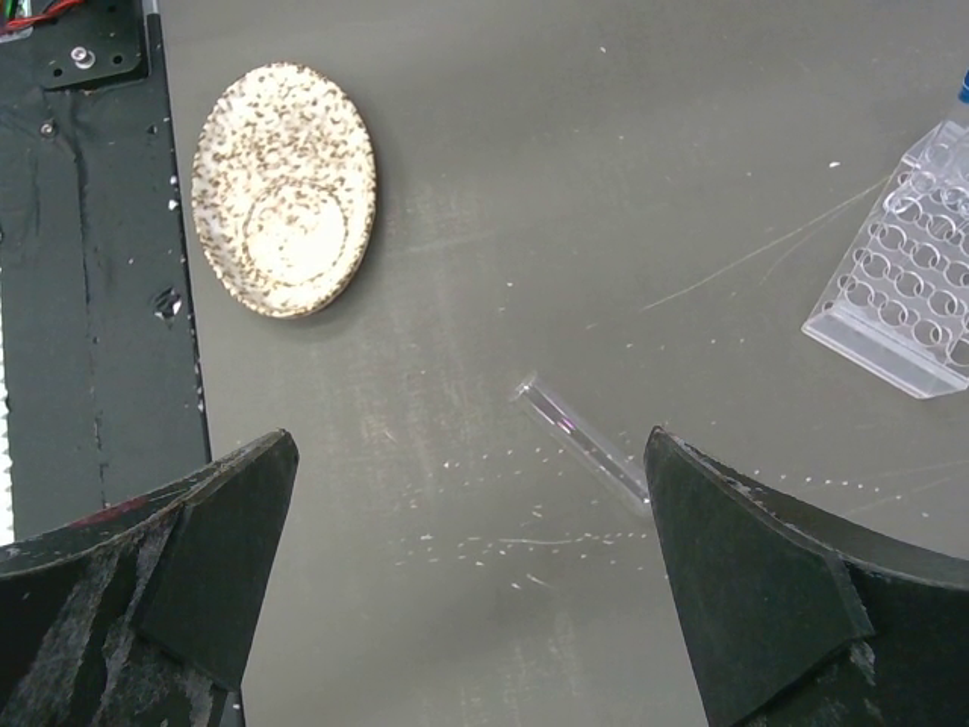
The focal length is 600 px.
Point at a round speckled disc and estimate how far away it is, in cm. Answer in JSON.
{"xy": [283, 173], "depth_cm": 36.9}
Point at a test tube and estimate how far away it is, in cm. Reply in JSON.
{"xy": [603, 461], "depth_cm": 33.2}
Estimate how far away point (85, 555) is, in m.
0.076
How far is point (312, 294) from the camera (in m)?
0.350
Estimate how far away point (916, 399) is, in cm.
33.0
